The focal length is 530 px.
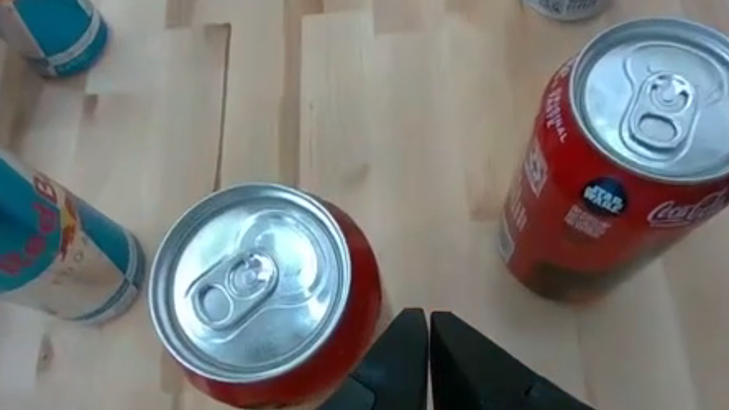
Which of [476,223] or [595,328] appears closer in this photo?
[595,328]

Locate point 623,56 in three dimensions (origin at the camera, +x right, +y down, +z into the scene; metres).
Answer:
(0.076, -0.043, 0.156)

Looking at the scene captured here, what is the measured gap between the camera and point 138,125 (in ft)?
1.024

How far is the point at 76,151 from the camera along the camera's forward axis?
30.9 cm

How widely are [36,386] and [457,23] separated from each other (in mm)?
296

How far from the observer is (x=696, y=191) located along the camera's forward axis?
0.139m

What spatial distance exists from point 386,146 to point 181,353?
0.180m

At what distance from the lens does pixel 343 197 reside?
28.0 centimetres

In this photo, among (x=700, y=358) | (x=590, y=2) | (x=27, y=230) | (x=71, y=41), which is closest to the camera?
(x=27, y=230)

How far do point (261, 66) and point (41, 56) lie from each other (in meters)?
0.125

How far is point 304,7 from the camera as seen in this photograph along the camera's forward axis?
1.098 ft

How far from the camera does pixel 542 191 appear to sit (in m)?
0.172

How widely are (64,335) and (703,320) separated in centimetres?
30.8

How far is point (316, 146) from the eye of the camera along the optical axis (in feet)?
0.964

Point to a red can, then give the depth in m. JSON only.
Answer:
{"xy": [260, 294], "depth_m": 0.135}

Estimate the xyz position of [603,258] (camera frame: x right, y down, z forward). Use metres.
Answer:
(0.081, 0.018, 0.177)

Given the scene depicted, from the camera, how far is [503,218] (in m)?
0.242

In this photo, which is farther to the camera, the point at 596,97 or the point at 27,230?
the point at 27,230
